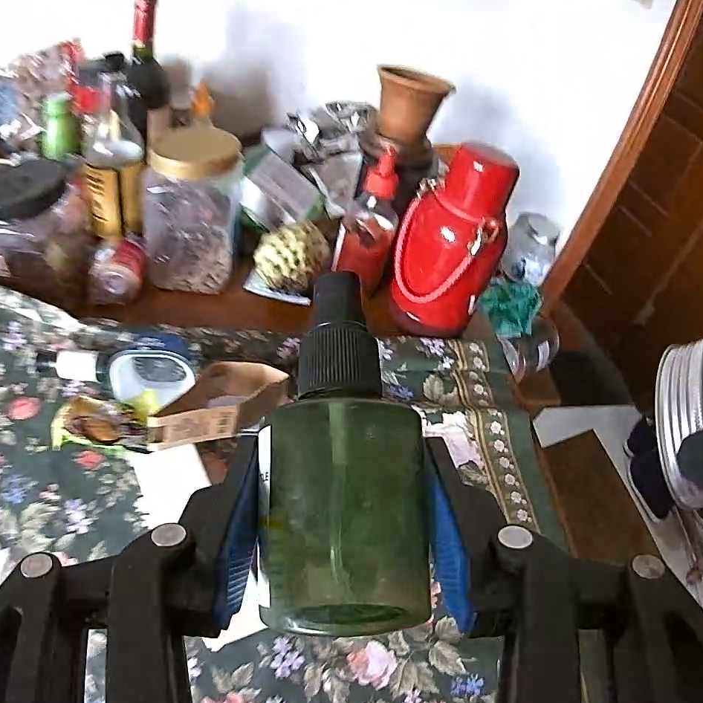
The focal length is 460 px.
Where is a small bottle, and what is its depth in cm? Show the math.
Pixel: (369, 224)
Edge pixels: (346, 214), (396, 227)
Size in the image = √((396 - 346)² + (227 - 214)²) = 52 px
Physical size ≈ 5.4 cm
Depth = focal length × physical size / size in the image = 460 × 5.4 / 52 = 47.8 cm
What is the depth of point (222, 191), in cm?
40.5
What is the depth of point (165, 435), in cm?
31.0
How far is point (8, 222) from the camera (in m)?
0.311
